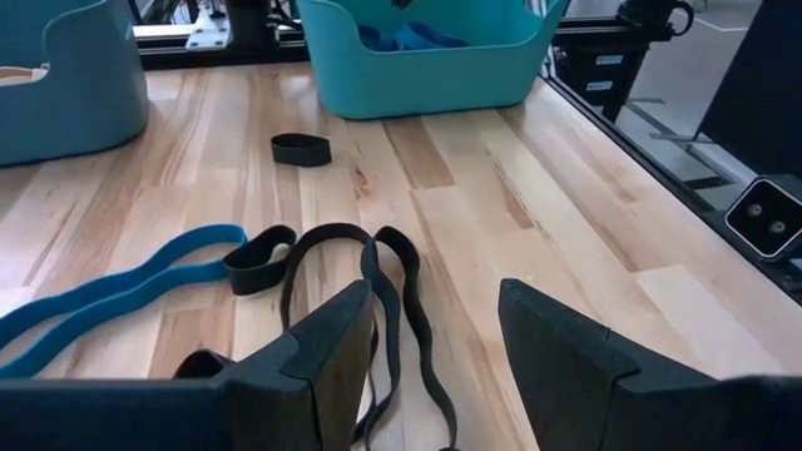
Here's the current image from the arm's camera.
**Distance from the jaw tips to the teal basket located at [410, 82] along the approach axis (inches)? Just the number.**
12.8

**Need the left-right offset of the teal basket located at [410, 82] wrt the fingertips. Use inches.**
0.2 to the left

**Is the light blue basket located at [70, 113] less than 7.1 inches away from the gripper tips or not? Yes or no?**
no

**Is the blue strip located at [118, 293] still farther away than 3 inches along the line the tool tip is pointing? Yes or no?**
yes

**wrist view, how much up or down to line the jaws with the teal basket located at [410, 82] (inches)?**
2.2 up

**Which way is the blue strip located at [118, 293], left or right of the gripper jaws?**
left

